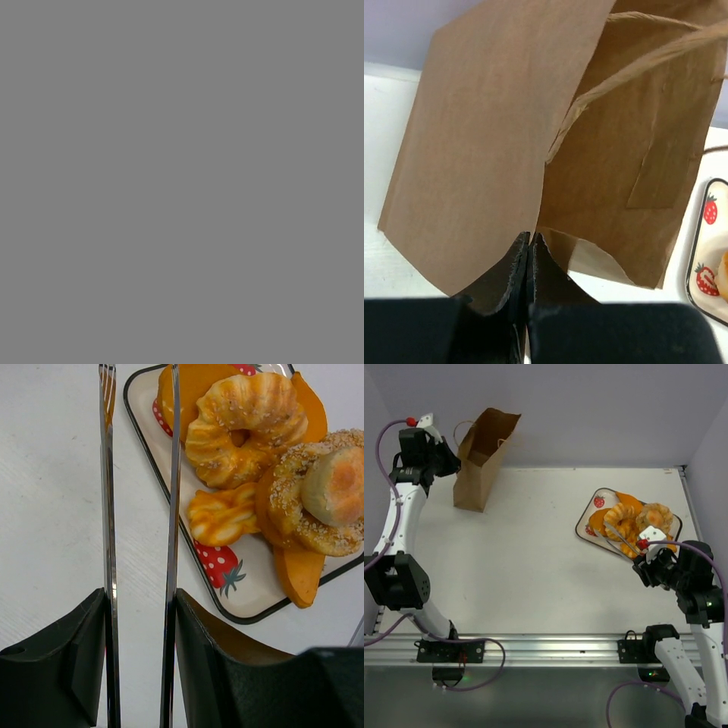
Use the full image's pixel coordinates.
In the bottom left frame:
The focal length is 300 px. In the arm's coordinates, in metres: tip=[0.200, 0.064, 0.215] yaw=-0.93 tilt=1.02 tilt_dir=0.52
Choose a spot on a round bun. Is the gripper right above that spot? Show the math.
Round bun: pixel (342, 478)
Going straight down, the gripper lands at: (108, 589)
Offset right in the picture ≈ 0.162 m
Offset up in the picture ≈ 0.083 m
Picture right, in the arm's axes = (cos(yaw), sin(yaw)) = (cos(-0.93), sin(-0.93)) = (0.598, -0.802)
Picture up, in the arm's axes = (-sin(yaw), cos(yaw)) = (0.802, 0.598)
Move = offset right · picture right + offset up · picture up = 0.162 · (0.598, -0.802) + 0.083 · (0.802, 0.598) = (0.163, -0.080) m
New position = tip + move = (0.200, 0.064) + (0.163, -0.080) = (0.363, -0.016) m
Distance to move = √(0.163² + (-0.080)²) = 0.182 m
Lined up (within 0.02 m)? 0.182 ≥ 0.02, so no
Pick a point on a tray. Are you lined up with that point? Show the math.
Tray: pixel (251, 600)
Going straight down, the gripper lands at: (108, 589)
Offset right in the picture ≈ 0.183 m
Offset up in the picture ≈ -0.014 m
Picture right, in the arm's axes = (cos(yaw), sin(yaw)) = (cos(-0.93), sin(-0.93)) = (0.598, -0.802)
Picture up, in the arm's axes = (-sin(yaw), cos(yaw)) = (0.802, 0.598)
Move = offset right · picture right + offset up · picture up = 0.183 · (0.598, -0.802) + (-0.014) · (0.802, 0.598) = (0.098, -0.155) m
New position = tip + move = (0.200, 0.064) + (0.098, -0.155) = (0.298, -0.091) m
Distance to move = √(0.098² + (-0.155)²) = 0.183 m
Lined up (within 0.02 m)? 0.183 ≥ 0.02, so no
